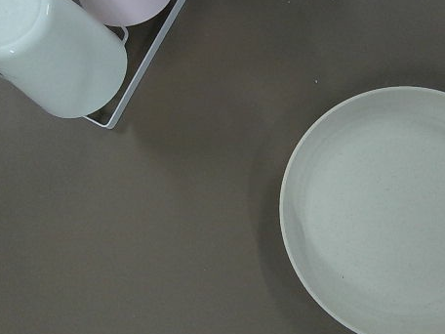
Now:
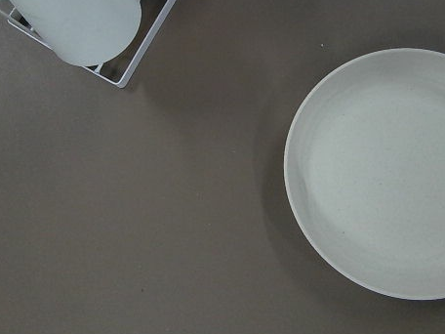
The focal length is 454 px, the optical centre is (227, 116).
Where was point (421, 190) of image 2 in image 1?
[421, 232]
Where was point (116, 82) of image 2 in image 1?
[105, 124]
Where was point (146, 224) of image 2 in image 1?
[139, 271]
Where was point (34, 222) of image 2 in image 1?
[24, 271]
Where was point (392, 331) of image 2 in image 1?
out of view
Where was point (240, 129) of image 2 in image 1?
[234, 170]
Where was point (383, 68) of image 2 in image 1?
[379, 106]
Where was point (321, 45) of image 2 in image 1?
[315, 81]
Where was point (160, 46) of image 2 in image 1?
[149, 85]
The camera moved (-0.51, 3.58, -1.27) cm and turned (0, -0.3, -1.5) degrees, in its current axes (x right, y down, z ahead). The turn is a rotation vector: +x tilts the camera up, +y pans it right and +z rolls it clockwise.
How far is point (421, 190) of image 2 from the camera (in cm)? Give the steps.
Match in image 1: (421, 232)
Lens distortion: small
With the camera's turn undone = (421, 232) rotated by (0, 0.3, 1.5) degrees = (421, 237)
Shift in y = 237 - 190 = 47 px
Pixels from centre = 237 - 116 = 121 px
Depth = (focal length * move down - pixels from centre * move ahead) / shift = (454 * 3.58 - 121 * (-1.27)) / 47 = (1625.32 - (-153.67)) / 47 = 1778.99 / 47 = 37.9 cm
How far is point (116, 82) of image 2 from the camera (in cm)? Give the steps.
Match in image 1: (105, 124)
Lens distortion: small
With the camera's turn undone = (105, 124) rotated by (0, 0.3, 1.5) degrees = (107, 121)
Shift in y = 121 - 82 = 39 px
Pixels from centre = 121 - 116 = 5 px
Depth = (focal length * move down - pixels from centre * move ahead) / shift = (454 * 3.58 - 5 * (-1.27)) / 39 = (1625.32 - (-6.35)) / 39 = 1631.67 / 39 = 41.8 cm
